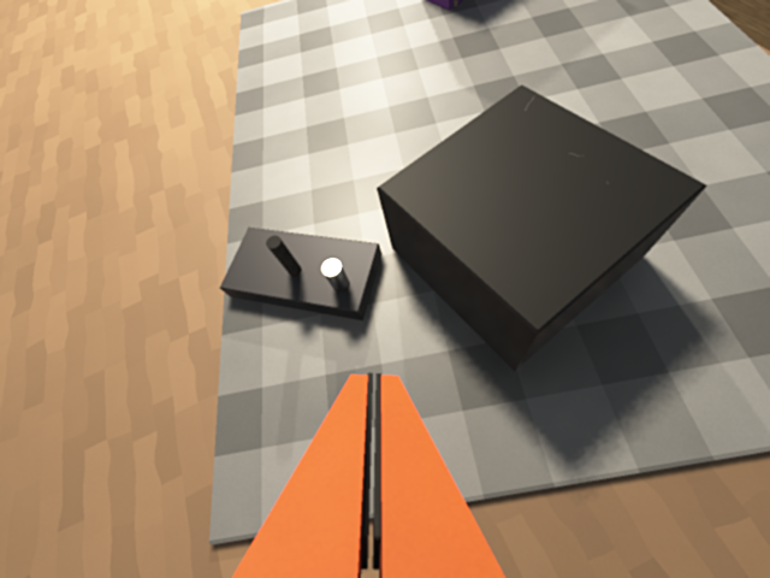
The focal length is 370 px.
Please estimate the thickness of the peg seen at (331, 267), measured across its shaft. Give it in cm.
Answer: 0.7
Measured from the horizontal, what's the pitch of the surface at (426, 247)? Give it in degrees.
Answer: 90
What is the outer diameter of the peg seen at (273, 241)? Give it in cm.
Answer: 0.6
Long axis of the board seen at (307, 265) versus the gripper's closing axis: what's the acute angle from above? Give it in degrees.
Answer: 14
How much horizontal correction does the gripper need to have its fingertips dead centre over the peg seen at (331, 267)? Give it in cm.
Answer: 5.3
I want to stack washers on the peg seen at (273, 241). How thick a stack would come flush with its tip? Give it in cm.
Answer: 2.2
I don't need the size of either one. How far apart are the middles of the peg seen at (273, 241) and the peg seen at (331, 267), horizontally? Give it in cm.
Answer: 2.2
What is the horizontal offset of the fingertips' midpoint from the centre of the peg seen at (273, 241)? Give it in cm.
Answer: 7.0
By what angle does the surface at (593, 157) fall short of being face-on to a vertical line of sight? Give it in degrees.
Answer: 0
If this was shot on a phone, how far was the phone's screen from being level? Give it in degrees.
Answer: 28
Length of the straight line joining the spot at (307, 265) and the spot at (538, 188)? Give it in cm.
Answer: 9.3
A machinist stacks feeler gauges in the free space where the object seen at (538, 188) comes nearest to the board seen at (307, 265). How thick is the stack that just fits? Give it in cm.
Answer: 0.5
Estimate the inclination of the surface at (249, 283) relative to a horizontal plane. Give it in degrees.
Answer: 0
